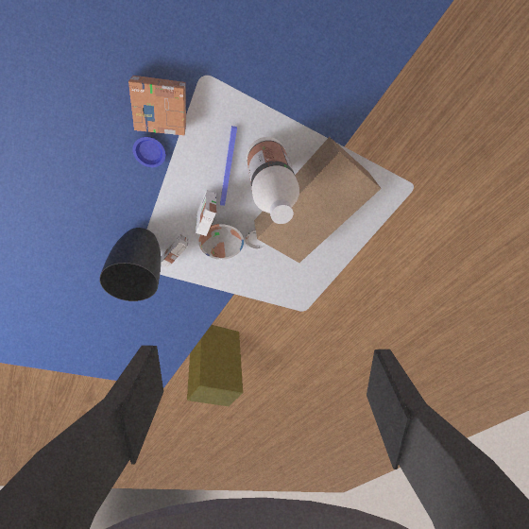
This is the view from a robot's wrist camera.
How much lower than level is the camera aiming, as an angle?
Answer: 47°
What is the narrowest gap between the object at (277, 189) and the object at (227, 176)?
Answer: 0.024 meters
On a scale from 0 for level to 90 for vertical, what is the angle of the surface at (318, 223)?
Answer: 0°
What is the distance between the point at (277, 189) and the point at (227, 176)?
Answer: 0.162 meters
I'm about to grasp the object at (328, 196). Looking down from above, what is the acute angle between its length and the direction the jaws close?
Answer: 51°
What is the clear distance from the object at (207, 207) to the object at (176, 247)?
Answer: 0.063 meters
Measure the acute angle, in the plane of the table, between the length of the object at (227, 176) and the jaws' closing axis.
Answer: 78°
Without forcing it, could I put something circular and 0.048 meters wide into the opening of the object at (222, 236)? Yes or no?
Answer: yes
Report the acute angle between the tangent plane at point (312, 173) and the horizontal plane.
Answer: 89°
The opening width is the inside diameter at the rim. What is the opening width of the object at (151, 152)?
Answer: 0.042 meters
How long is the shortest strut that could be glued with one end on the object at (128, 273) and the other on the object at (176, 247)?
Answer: 0.013 meters
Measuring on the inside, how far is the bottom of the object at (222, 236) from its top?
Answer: 0.033 meters
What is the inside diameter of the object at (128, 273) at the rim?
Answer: 0.093 meters
